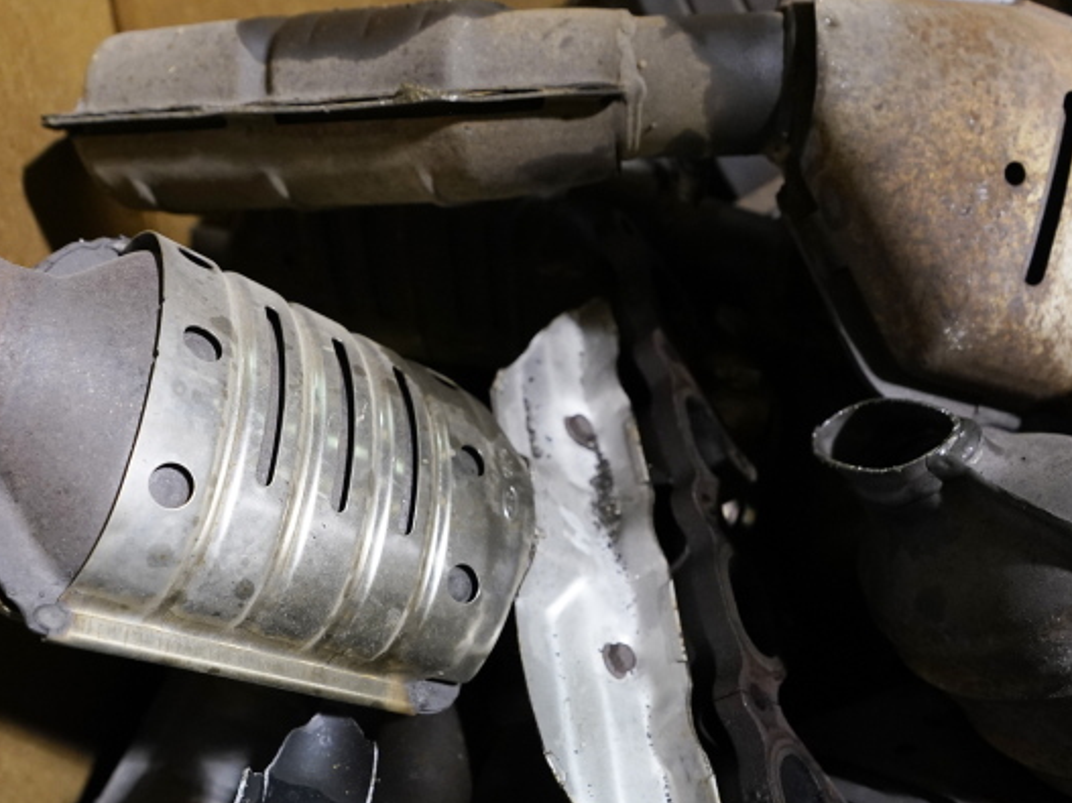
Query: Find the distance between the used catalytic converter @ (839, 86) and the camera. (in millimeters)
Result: In this image, the depth of the used catalytic converter @ (839, 86) is roughly 463 millimetres.
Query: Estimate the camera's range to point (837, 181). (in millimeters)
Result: From the look of it, point (837, 181) is 474 millimetres from the camera.
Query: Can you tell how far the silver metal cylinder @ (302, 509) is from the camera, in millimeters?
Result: Looking through the camera, the silver metal cylinder @ (302, 509) is about 386 millimetres away.
